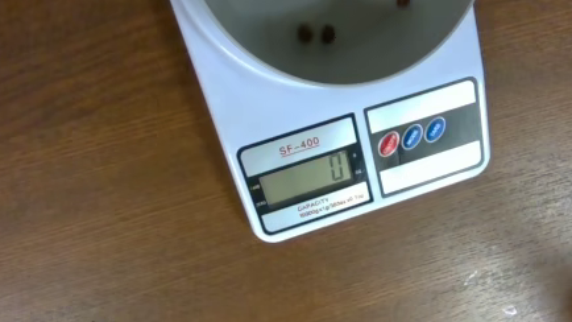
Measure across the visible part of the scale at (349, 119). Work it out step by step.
Physical size ≈ 15.6 cm
Edges: (209, 105), (484, 98)
Apparent size = sqrt((484 - 209)^2 + (105 - 98)^2) = 275 px
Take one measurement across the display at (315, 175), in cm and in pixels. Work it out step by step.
Physical size ≈ 5.1 cm
Edges: (264, 191), (348, 165)
Apparent size = sqrt((348 - 264)^2 + (191 - 165)^2) = 88 px
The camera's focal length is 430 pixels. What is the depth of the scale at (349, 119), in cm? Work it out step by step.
Depth = focal length * physical size / apparent size = 430 * 15.6 / 275 = 24.4 cm
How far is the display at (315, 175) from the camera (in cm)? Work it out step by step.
Depth = focal length * physical size / apparent size = 430 * 5.1 / 88 = 24.9 cm
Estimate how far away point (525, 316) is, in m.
0.324
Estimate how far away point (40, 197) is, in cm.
24.0
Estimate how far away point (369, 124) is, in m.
0.242
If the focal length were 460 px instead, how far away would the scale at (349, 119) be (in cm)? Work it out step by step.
Depth = focal length * physical size / apparent size = 460 * 15.6 / 275 = 26.1 cm
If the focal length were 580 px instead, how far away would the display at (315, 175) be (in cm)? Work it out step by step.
Depth = focal length * physical size / apparent size = 580 * 5.1 / 88 = 33.6 cm
